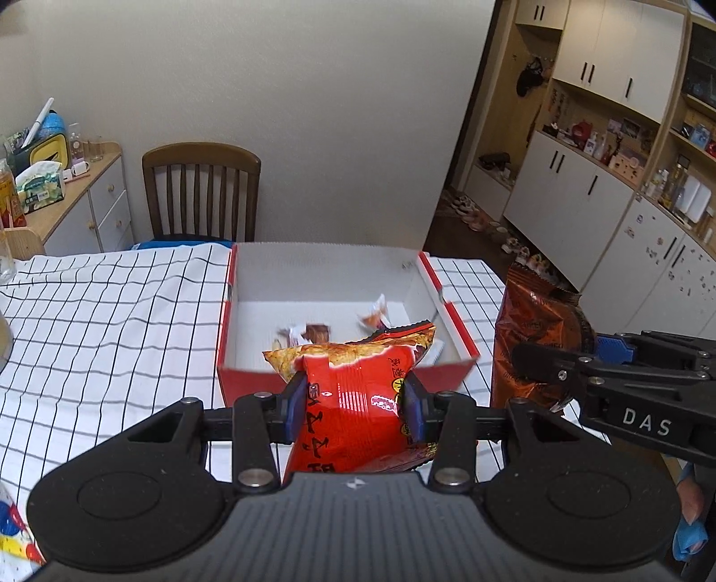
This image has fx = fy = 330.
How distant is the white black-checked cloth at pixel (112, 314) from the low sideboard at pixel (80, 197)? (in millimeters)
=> It comes to 488 mm.
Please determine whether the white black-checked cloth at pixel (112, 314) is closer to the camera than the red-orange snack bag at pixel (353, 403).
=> no
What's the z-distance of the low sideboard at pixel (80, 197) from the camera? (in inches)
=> It's 24.4 in away.
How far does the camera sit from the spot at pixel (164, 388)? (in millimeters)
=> 352 mm from the camera.
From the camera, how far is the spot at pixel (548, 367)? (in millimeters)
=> Somewhere near 144 mm.
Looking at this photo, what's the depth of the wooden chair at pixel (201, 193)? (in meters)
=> About 1.062 m from the camera.
